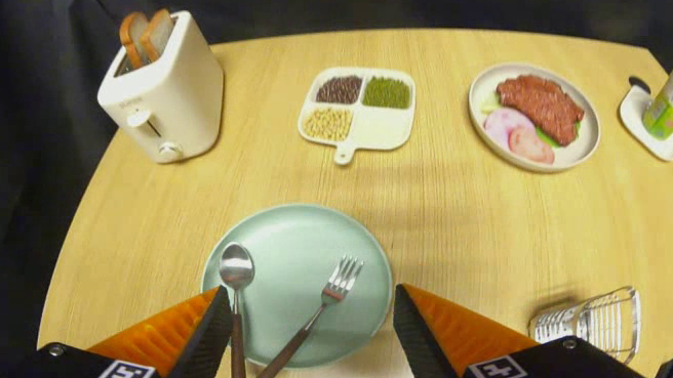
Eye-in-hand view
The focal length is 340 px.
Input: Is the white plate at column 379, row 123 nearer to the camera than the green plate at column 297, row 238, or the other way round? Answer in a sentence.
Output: Of the two, the green plate at column 297, row 238 and the white plate at column 379, row 123, the one nearest the camera is the green plate.
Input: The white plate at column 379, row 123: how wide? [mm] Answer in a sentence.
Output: The white plate at column 379, row 123 is roughly 159 mm across.
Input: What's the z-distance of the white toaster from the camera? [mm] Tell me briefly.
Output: The depth of the white toaster is 374 mm.
